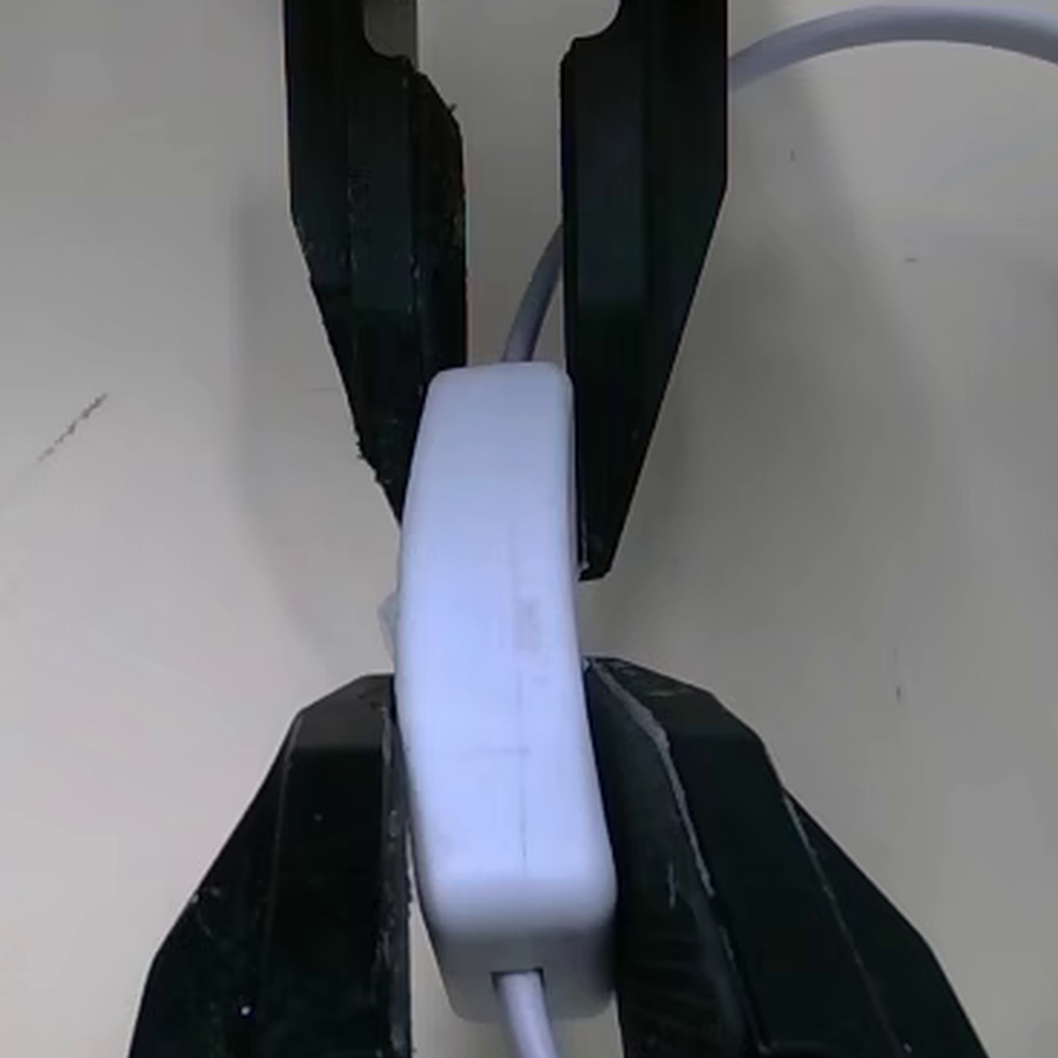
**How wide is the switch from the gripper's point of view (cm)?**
1.3 cm

